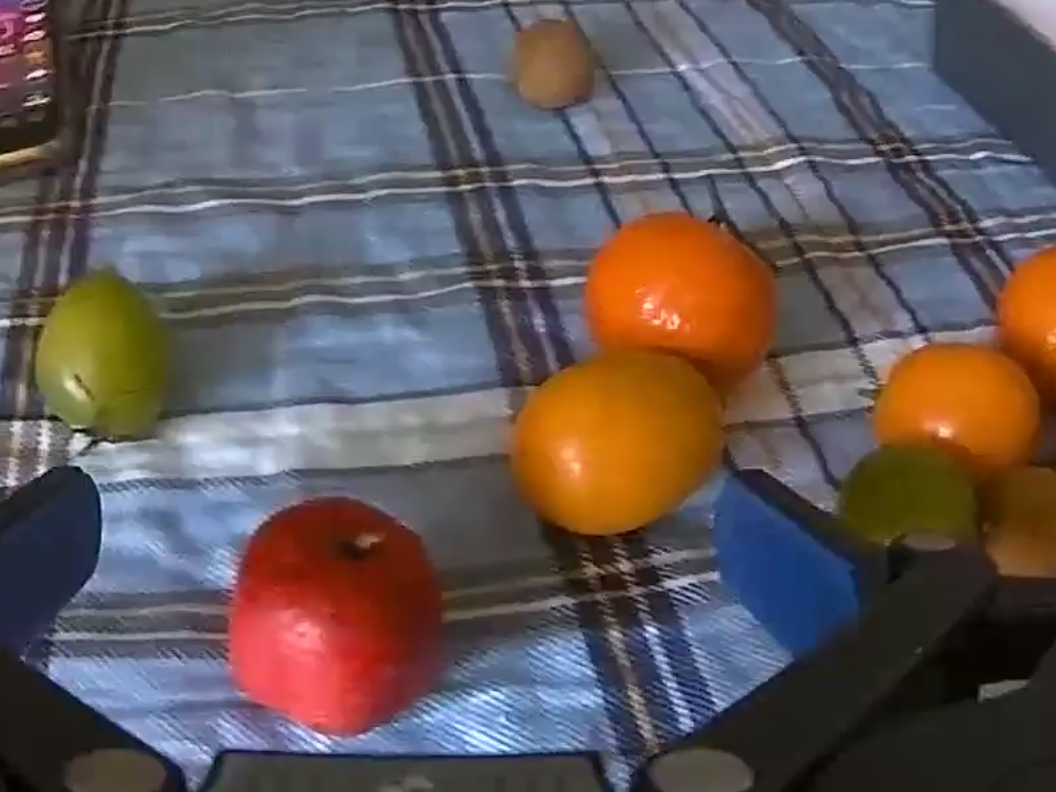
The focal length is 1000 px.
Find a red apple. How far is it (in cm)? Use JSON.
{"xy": [334, 617], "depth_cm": 12.9}
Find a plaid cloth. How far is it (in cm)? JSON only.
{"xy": [364, 239], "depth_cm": 23.3}
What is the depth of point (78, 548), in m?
0.127
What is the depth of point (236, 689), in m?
0.146
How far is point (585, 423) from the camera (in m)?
0.161
